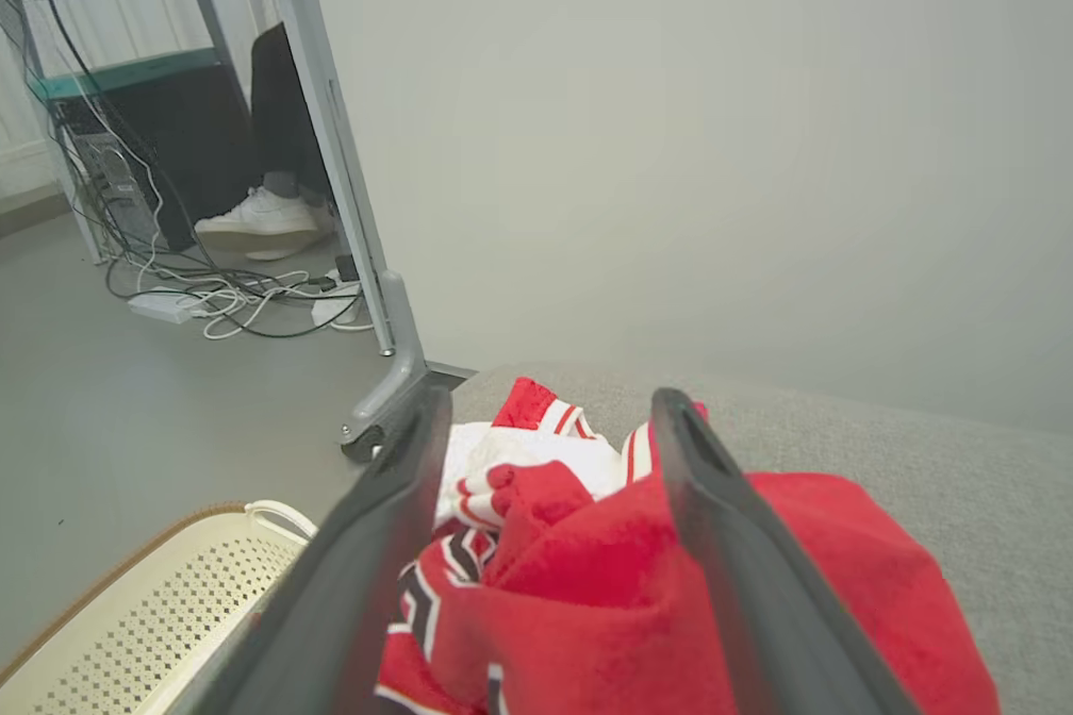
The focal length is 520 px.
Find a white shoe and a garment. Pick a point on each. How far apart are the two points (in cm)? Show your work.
White shoe: at (271, 221), depth ≈ 127.3 cm
Garment: at (555, 655), depth ≈ 9.0 cm
Offset across the image ≈ 84.3 cm
Depth offset = 127.3 - 9.0 = 118.3 cm
Distance = sqrt(offset across the image^2 + depth offset^2) = sqrt(84.3^2 + 118.3^2) = 145.3 cm
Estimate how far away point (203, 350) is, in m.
1.10
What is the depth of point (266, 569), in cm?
54.7
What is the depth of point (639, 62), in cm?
48.9
